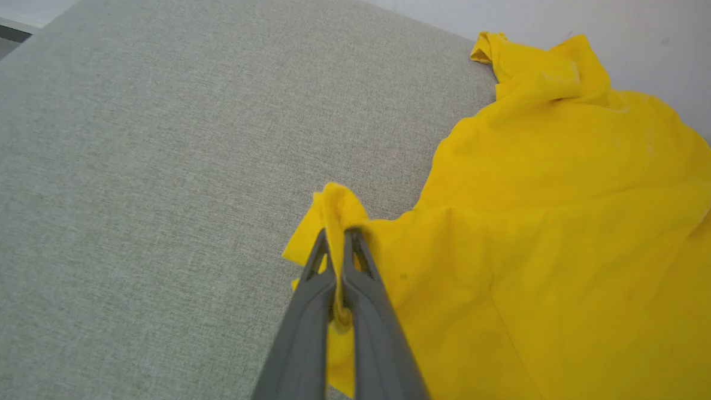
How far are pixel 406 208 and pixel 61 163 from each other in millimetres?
205

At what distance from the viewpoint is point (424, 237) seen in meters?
0.15

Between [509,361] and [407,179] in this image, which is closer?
[509,361]

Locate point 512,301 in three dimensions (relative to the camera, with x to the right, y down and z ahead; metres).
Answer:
(0.084, 0.055, 0.161)

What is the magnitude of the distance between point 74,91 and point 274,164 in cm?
15.1

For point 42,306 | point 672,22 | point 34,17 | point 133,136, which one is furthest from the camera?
point 34,17

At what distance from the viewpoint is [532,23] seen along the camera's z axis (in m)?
0.42

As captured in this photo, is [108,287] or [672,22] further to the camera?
[672,22]

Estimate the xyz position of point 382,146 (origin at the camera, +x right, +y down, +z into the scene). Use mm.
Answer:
(18, -37, 204)

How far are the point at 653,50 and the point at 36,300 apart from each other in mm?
695

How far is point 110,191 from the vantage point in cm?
15.9

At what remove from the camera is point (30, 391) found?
11.6 centimetres

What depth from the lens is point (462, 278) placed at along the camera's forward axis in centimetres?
15.6

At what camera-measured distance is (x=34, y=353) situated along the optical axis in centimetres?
12.2

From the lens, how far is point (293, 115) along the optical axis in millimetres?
204

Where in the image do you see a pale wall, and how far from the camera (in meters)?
(628, 20), 0.384 meters

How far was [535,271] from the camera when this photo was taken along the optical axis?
16.8cm

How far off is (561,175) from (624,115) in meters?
0.13
